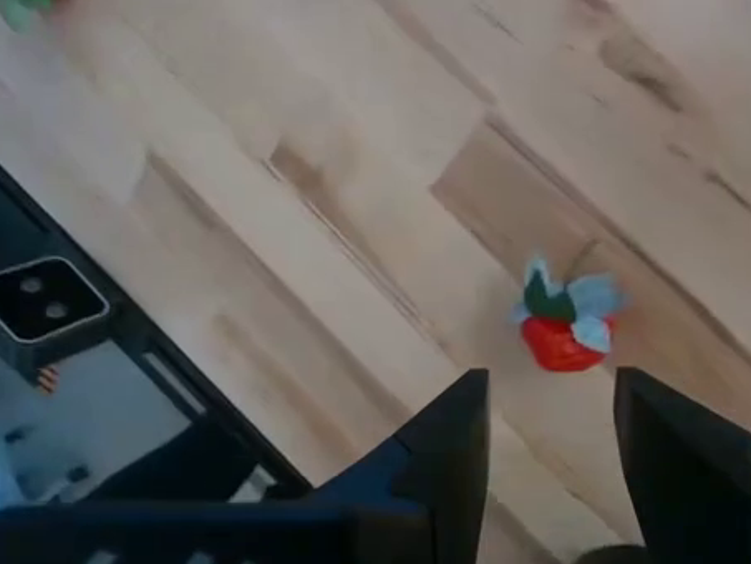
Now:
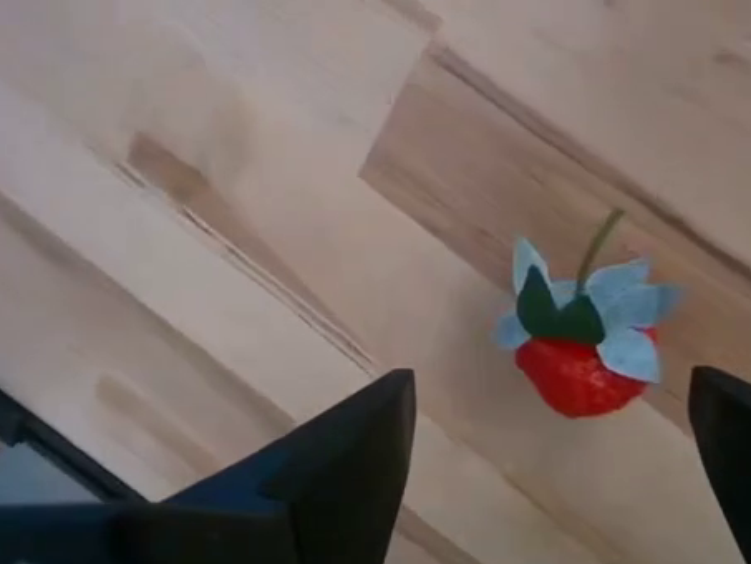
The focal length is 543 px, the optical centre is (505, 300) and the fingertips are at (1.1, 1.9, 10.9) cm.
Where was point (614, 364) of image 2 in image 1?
[580, 338]
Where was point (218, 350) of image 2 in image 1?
[312, 304]
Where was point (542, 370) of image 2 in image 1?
[534, 339]
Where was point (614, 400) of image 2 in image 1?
[579, 364]
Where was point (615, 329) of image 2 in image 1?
[584, 315]
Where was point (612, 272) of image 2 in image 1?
[588, 281]
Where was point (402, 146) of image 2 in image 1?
[461, 177]
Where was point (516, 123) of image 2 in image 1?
[537, 170]
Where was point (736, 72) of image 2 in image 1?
[681, 159]
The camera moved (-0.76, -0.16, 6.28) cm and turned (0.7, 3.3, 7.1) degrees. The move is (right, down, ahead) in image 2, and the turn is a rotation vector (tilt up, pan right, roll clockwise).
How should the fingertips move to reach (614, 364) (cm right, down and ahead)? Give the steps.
Match in image 1: (580, 338)
Lens distortion: small
Without the rotation = (580, 338) rotated by (-0.7, -3.3, -7.1) degrees = (553, 337)
Disparity in x = 553 − 614 = -61 px
Pixels from centre = 553 − 505 = 48 px
Depth = (focal length × move right − pixels from centre × move ahead) ÷ disparity = (543 × (-0.76) − 48 × 6.28) ÷ (-61) = (-412.68 − 301.44) ÷ (-61) = -714.12 ÷ (-61) = 11.7 cm
Right of the camera = (x − centre x) × depth ÷ focal length = (614 − 505) × 11.7 ÷ 543 = 2.3 cm
Down from the camera = (y − centre y) × depth ÷ focal length = (364 − 300) × 11.7 ÷ 543 = 1.4 cm
From the fingertips = (right, down, depth) − fingertips = (2.3, 1.4, 11.7) − (1.1, 1.9, 10.9) = (1.2, -0.5, 0.8) cm
Would the fingertips close on that exact spot? maybe
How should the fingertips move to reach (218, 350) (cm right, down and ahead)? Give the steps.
Match in image 1: (312, 304)
Lens distortion: small
Without the rotation = (312, 304) rotated by (-0.7, -3.3, -7.1) degrees = (278, 337)
Disparity in x = 278 − 218 = 60 px
Pixels from centre = 278 − 505 = -227 px
Depth = (focal length × move right − pixels from centre × move ahead) ÷ disparity = (543 × (-0.76) − (-227) × 6.28) ÷ 60 = (-412.68 − (-1425.56)) ÷ 60 = 1012.88 ÷ 60 = 16.9 cm
Right of the camera = (x − centre x) × depth ÷ focal length = (218 − 505) × 16.9 ÷ 543 = -8.9 cm
Down from the camera = (y − centre y) × depth ÷ focal length = (350 − 300) × 16.9 ÷ 543 = 1.6 cm
From the fingertips = (right, down, depth) − fingertips = (-8.9, 1.6, 16.9) − (1.1, 1.9, 10.9) = (-10.0, -0.3, 6.0) cm
Would the fingertips close on that exact spot? no
